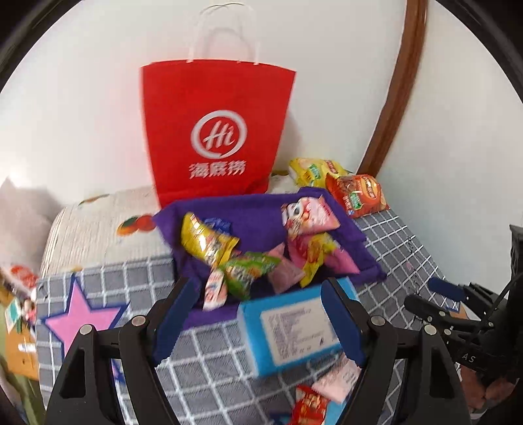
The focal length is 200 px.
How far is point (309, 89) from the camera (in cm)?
38.8
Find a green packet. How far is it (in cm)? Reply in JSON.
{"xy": [244, 269], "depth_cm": 25.2}
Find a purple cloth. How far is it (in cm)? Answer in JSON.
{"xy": [255, 216], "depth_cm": 37.8}
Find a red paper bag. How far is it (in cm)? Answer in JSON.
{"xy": [215, 117], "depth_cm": 25.3}
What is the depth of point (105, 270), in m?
0.25
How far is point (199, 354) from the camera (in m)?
0.21
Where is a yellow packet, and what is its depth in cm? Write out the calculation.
Position in the image: (213, 247)
Edges: (195, 257), (211, 229)
Apparent size = sqrt((211 - 195)^2 + (257 - 229)^2) = 32 px
Actual size: about 4.6 cm
Depth = focal length * actual size / apparent size = 200 * 4.6 / 32 = 28.7 cm
